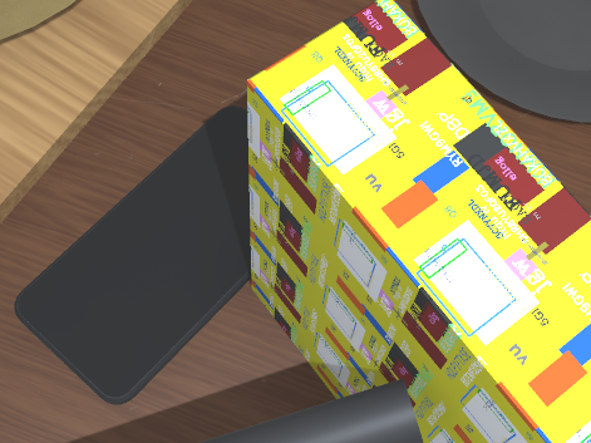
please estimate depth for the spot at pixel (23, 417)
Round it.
45 centimeters
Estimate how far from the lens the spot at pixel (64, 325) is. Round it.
46 centimeters
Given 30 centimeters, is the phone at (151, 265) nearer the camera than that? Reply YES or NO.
NO
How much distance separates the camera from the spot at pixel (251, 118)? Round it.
31 centimeters
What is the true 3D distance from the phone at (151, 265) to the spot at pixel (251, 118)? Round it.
18 centimeters
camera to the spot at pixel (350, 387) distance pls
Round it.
42 centimeters
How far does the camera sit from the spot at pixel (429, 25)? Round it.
51 centimeters
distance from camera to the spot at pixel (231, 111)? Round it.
50 centimeters
